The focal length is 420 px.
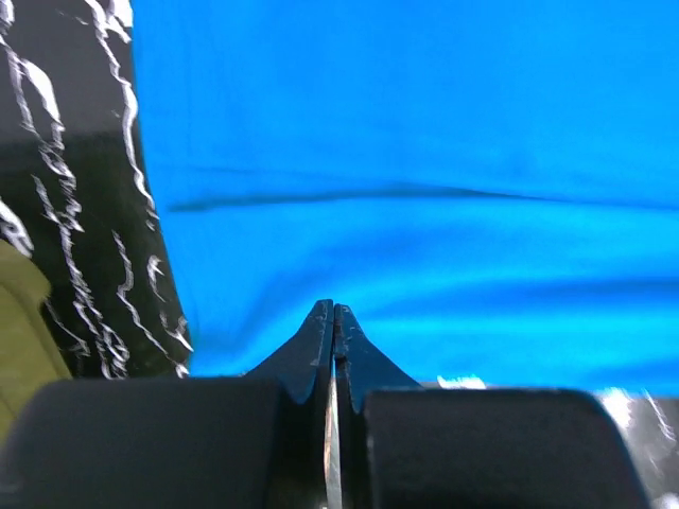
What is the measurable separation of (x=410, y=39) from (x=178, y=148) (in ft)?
0.37

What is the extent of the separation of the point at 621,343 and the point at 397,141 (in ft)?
0.49

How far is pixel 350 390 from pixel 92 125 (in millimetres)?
197

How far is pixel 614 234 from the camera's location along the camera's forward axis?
18.0 centimetres

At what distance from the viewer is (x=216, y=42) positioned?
172 millimetres

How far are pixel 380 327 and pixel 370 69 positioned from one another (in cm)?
12.6

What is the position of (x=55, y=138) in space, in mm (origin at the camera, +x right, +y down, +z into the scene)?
(-144, -60, 206)

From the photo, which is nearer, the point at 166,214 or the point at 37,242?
the point at 166,214

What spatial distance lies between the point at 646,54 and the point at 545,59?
3.3cm

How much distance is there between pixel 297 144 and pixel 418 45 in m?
0.07

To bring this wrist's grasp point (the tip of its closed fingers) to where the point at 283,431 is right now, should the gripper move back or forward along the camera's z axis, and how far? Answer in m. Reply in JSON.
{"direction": "back", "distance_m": 0.108}

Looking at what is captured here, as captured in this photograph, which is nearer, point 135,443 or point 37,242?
point 135,443

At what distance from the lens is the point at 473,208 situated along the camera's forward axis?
0.19 metres

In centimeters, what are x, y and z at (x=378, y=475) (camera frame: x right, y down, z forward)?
(0.3, 1.7, 3.3)

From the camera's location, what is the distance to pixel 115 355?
0.877 feet

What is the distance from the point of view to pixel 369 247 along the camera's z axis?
0.20 m

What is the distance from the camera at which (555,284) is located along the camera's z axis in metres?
0.19

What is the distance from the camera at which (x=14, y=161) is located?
8.47 inches

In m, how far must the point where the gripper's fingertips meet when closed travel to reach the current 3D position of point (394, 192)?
0.07

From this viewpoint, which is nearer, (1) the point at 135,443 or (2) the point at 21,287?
(1) the point at 135,443

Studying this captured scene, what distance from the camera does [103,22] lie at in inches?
7.01

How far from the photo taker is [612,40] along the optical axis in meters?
0.15

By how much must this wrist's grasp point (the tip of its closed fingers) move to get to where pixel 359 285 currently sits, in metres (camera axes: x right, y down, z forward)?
(0.011, -0.005, 0.064)

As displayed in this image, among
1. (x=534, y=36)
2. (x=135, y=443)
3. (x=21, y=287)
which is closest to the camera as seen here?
(x=135, y=443)

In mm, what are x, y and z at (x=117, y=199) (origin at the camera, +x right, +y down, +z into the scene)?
(-118, -31, 216)

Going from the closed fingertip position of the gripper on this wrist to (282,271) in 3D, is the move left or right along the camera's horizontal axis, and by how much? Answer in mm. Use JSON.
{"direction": "left", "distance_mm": 29}

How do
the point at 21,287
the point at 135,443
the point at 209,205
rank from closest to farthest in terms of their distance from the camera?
the point at 135,443
the point at 209,205
the point at 21,287
